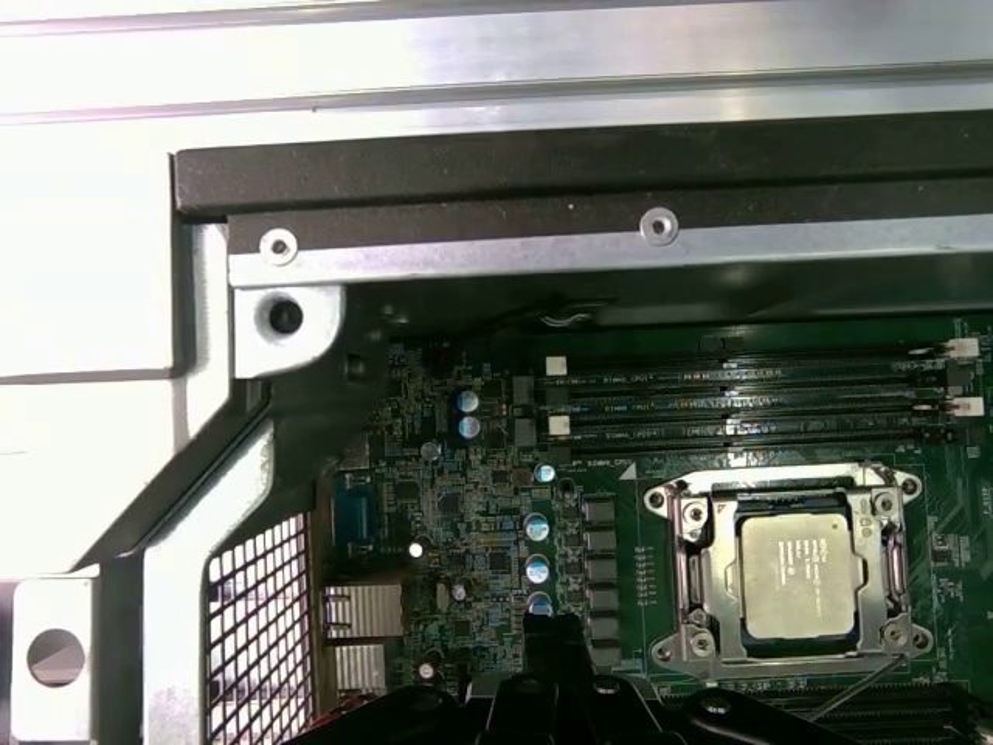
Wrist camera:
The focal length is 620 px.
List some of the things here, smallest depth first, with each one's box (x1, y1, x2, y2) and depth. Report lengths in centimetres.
- cylindrical capacitor: [452, 577, 472, 602]; 20.9 cm
- cylindrical capacitor: [408, 537, 430, 560]; 20.9 cm
- metal CPU socket bracket: [644, 463, 934, 680]; 21.6 cm
- cylindrical capacitor: [524, 556, 551, 584]; 21.7 cm
- cylindrical capacitor: [416, 649, 444, 681]; 21.8 cm
- cylindrical capacitor: [523, 512, 551, 542]; 21.9 cm
- cylindrical capacitor: [528, 593, 554, 616]; 22.0 cm
- cylindrical capacitor: [458, 416, 481, 439]; 22.2 cm
- black RAM slot: [554, 414, 942, 447]; 22.4 cm
- cylindrical capacitor: [456, 390, 479, 413]; 22.5 cm
- black RAM slot: [563, 407, 950, 439]; 22.5 cm
- cylindrical capacitor: [534, 464, 555, 484]; 22.5 cm
- black RAM slot: [540, 391, 945, 422]; 22.5 cm
- green motherboard: [327, 317, 993, 697]; 22.6 cm
- black RAM slot: [538, 365, 936, 393]; 22.6 cm
- cylindrical capacitor: [419, 441, 442, 463]; 22.7 cm

